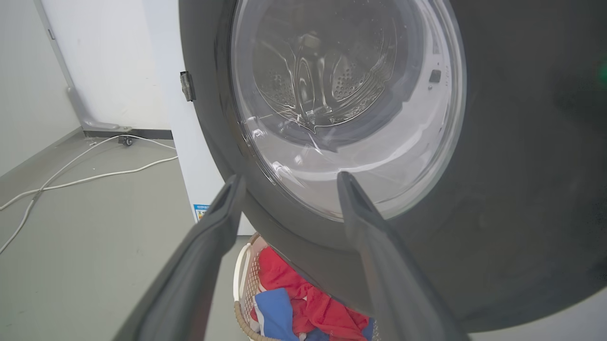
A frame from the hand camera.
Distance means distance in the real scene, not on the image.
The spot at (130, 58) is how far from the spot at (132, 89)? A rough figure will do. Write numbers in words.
Thirteen centimetres
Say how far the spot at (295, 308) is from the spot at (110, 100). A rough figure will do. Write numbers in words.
One hundred thirteen centimetres
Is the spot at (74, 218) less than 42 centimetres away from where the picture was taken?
No
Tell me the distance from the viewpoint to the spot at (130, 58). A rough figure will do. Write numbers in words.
Eighty-nine centimetres
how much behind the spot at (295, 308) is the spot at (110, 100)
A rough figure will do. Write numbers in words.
Fifty-four centimetres
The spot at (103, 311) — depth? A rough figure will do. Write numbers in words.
Forty-eight centimetres
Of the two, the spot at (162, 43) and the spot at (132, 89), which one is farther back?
The spot at (132, 89)
